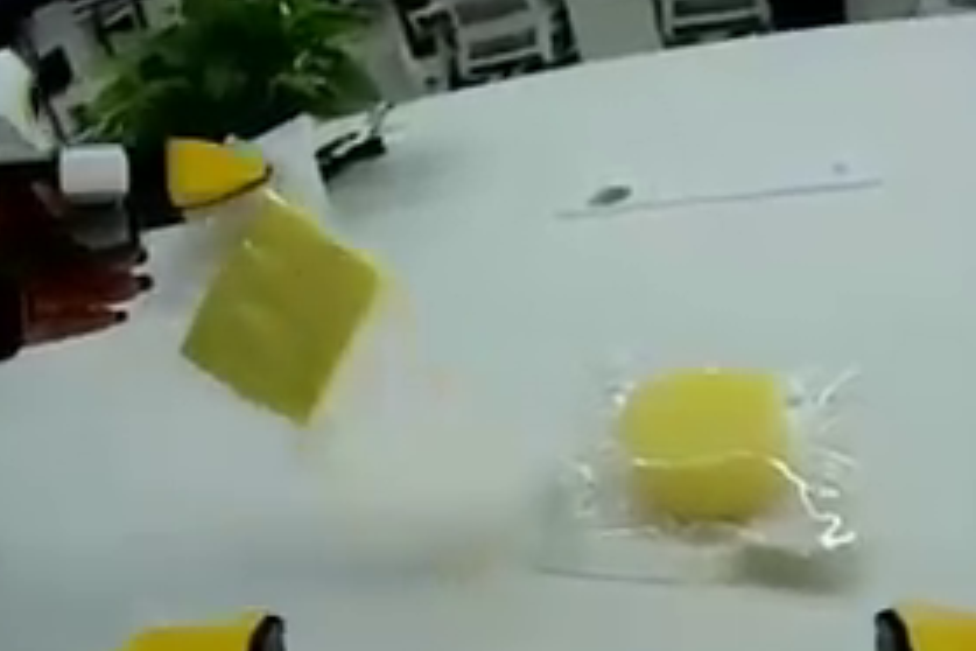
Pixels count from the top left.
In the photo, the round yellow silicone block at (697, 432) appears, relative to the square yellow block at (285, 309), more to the right.
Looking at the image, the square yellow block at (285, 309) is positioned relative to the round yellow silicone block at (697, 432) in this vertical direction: up.
